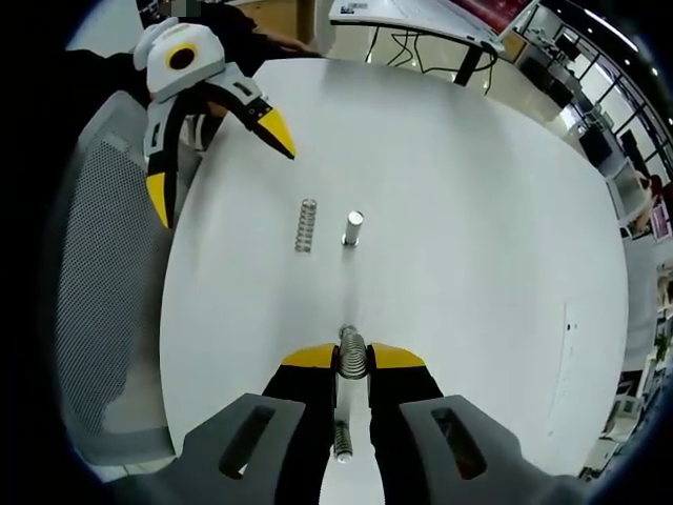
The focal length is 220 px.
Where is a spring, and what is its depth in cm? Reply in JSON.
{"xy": [309, 205], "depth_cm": 22.4}
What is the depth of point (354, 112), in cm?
27.8
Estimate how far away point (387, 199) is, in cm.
23.8
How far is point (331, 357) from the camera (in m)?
0.094
